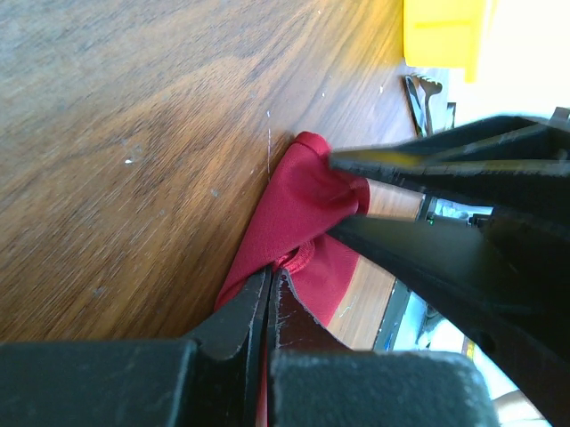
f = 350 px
The distance separating the red napkin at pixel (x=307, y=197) from the fingertips is 4 centimetres.
